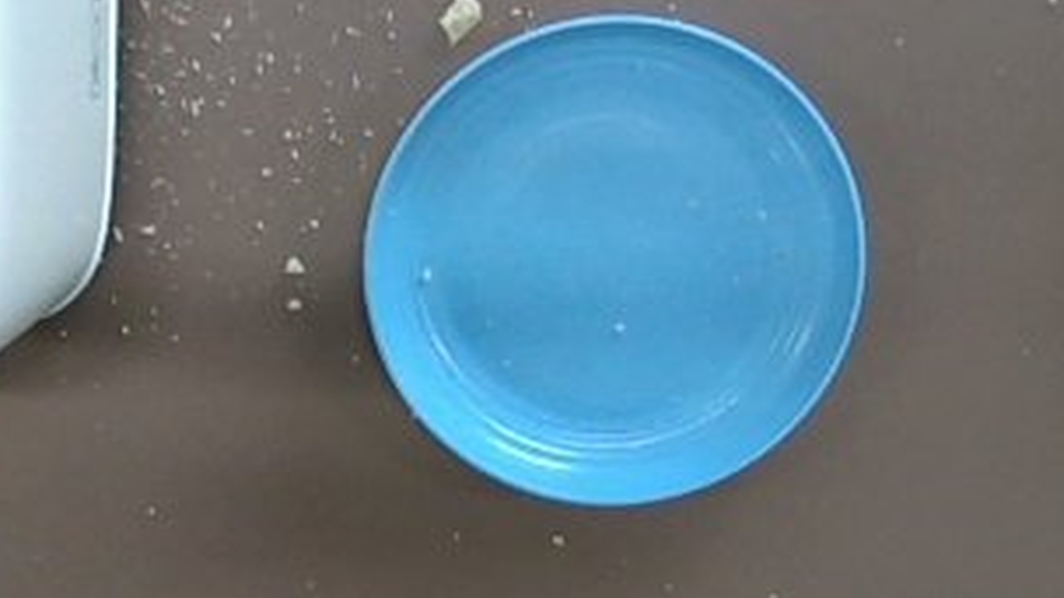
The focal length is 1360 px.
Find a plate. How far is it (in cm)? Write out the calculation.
Position in the image: (617, 246)
Edge pixels: (365, 260), (862, 260)
Size in pixels = 862 - 365 = 497 px
True size ≈ 19.6 cm
Depth = focal length × true size / size in pixels = 1360 × 19.6 / 497 = 53.6 cm
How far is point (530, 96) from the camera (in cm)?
53.5
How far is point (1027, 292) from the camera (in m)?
0.56
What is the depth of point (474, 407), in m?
0.56
